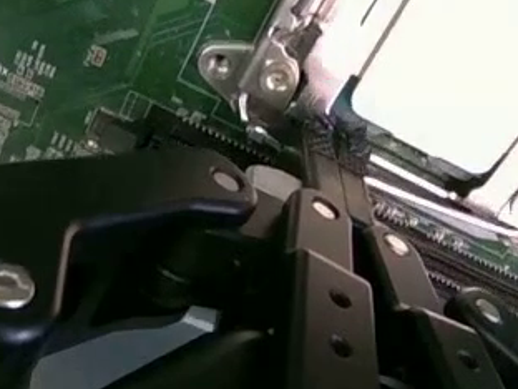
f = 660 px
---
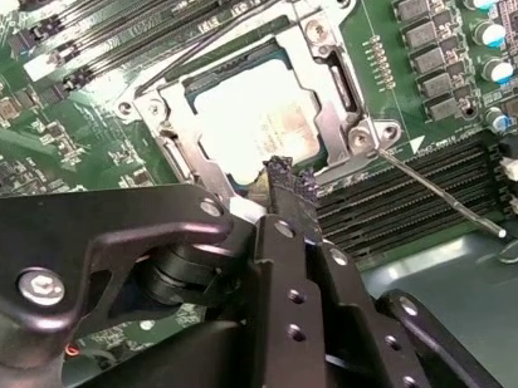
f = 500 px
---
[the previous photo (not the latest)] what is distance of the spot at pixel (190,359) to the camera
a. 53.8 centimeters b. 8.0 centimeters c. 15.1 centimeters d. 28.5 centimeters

b.

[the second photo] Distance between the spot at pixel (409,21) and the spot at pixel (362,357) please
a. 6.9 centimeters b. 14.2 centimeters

b.

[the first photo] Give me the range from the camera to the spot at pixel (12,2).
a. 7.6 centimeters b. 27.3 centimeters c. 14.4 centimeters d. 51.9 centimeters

c.

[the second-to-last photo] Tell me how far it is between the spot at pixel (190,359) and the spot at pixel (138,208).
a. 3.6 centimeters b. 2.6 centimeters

b.

